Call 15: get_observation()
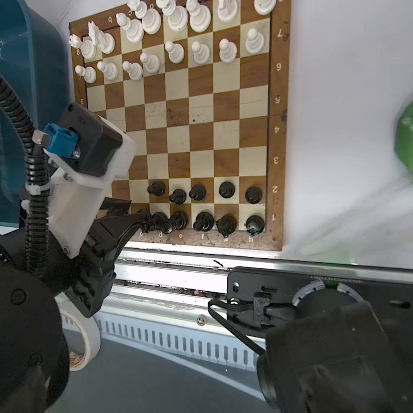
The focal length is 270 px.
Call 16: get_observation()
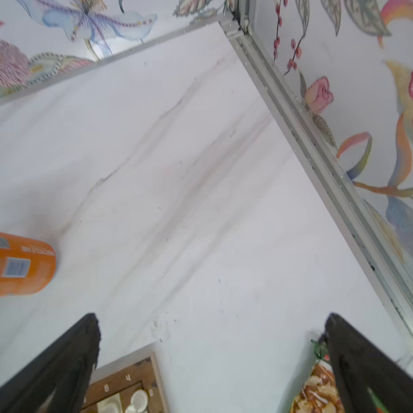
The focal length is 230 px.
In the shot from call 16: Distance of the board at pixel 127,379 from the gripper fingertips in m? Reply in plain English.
Straight-line range from the fingertips to the board at pixel 127,379: 0.232 m.
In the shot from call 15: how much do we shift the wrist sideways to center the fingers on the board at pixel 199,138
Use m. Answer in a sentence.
The sideways correction needed to align the end effector with the board at pixel 199,138 is 0.028 m to the right.
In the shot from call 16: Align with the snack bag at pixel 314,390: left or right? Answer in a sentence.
The lateral correction needed for the snack bag at pixel 314,390 is to the right.
